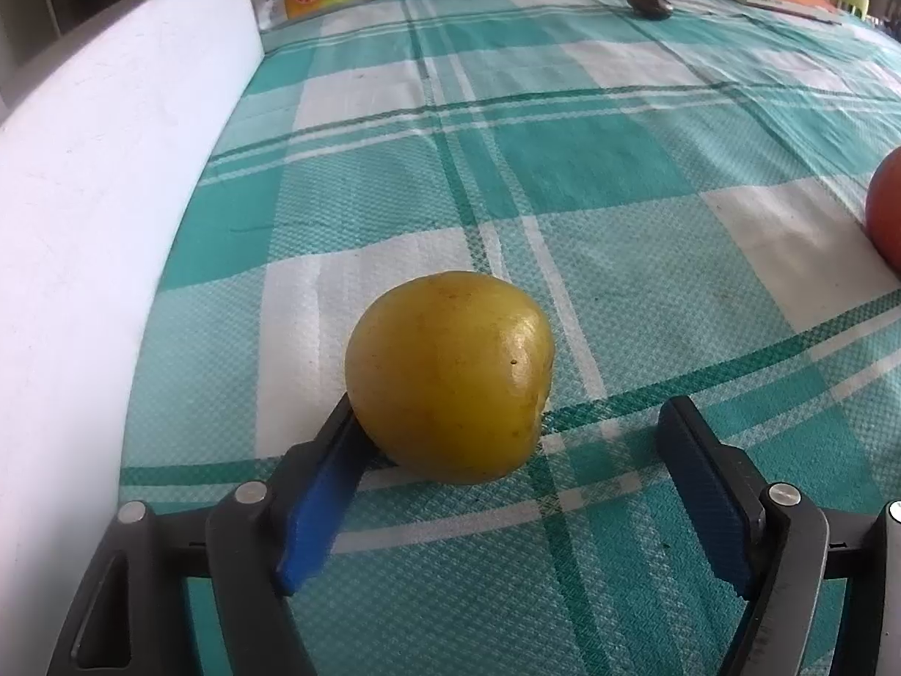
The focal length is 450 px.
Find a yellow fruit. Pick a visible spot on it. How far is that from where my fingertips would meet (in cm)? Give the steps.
Where the fingertips would meet: pixel (513, 401), depth ≈ 13.1 cm
Yellow fruit: pixel (447, 361), depth ≈ 8.2 cm
Ahead = object depth - fingertip depth = 8.2 - 13.1 = -4.9 cm
Right of the fingertips ≈ -1.2 cm
Down from the fingertips ≈ -2.0 cm
Distance = √(ahead² + right² + down²) = √((-4.9)² + (-1.2)² + (-2.0)²) = 5.4 cm
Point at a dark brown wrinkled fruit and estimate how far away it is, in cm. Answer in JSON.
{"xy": [643, 0], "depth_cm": 33.3}
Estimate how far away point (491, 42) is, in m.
0.291
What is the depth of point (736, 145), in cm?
20.9
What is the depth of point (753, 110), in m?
0.236
